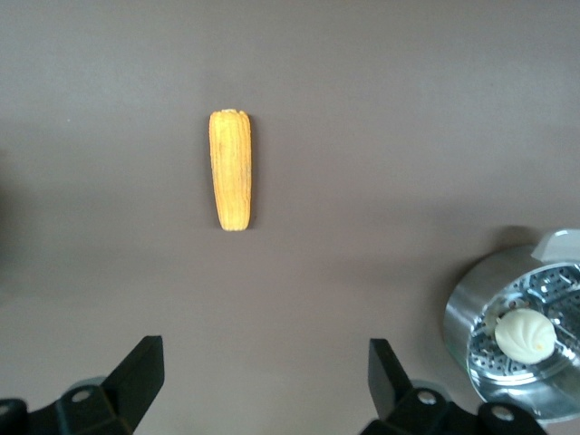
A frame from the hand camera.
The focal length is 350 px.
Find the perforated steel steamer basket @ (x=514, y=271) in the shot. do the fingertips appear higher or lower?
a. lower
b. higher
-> a
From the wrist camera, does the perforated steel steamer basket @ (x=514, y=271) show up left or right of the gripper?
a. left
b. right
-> b
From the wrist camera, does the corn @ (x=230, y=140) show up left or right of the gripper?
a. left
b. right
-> a
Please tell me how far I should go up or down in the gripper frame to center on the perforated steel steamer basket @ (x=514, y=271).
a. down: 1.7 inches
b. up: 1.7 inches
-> a
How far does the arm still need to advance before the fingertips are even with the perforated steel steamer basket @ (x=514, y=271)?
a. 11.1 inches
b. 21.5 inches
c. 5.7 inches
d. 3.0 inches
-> a
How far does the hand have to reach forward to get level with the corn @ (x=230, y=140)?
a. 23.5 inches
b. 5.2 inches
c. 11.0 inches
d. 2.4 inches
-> c
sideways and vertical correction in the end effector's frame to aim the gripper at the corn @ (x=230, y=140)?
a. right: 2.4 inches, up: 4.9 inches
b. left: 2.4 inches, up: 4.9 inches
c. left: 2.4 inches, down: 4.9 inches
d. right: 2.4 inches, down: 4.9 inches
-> b
